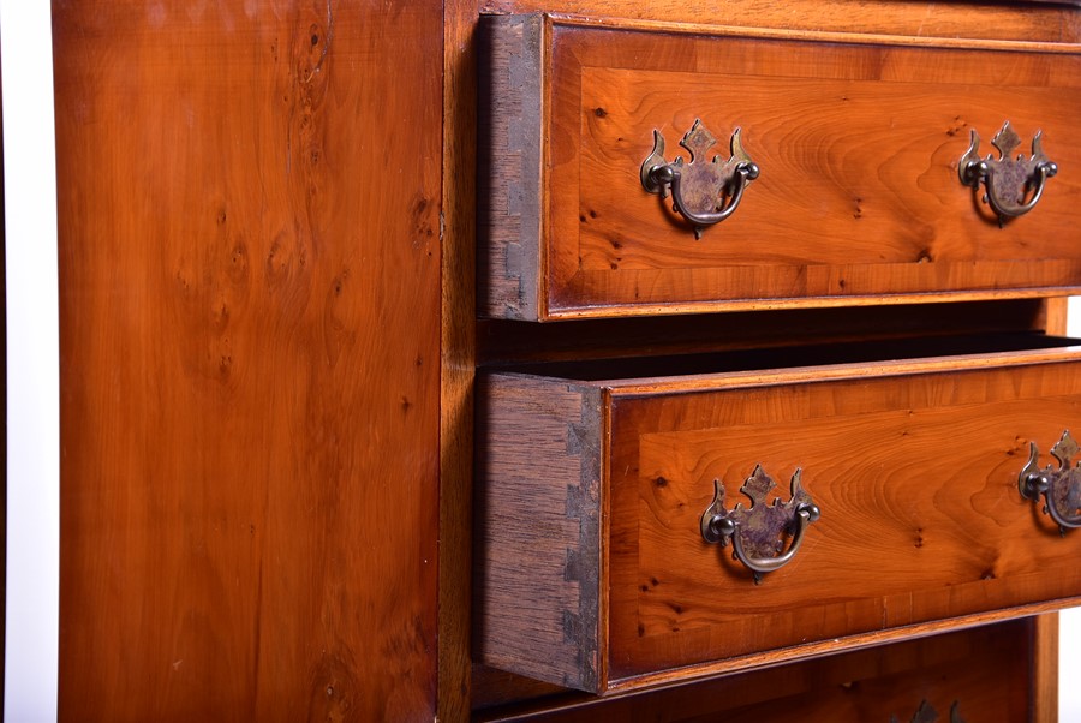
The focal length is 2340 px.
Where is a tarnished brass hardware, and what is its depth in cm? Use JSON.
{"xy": [699, 177], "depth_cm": 128.4}
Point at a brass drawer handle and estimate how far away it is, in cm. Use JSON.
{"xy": [760, 523], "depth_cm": 129.1}
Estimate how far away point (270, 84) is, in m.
1.295
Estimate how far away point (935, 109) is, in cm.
138.3
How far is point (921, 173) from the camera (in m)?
1.383
